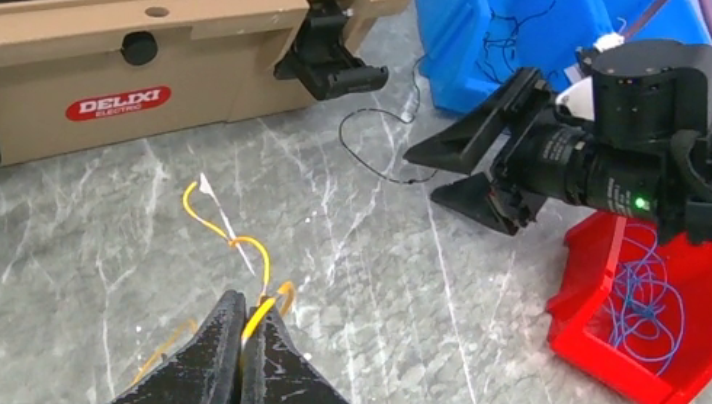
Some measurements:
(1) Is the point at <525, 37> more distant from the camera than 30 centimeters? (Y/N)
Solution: Y
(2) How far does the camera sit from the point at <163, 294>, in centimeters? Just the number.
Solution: 45.1
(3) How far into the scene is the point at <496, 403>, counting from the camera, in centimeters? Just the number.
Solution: 52.4
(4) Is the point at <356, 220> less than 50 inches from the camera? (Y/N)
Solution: Y
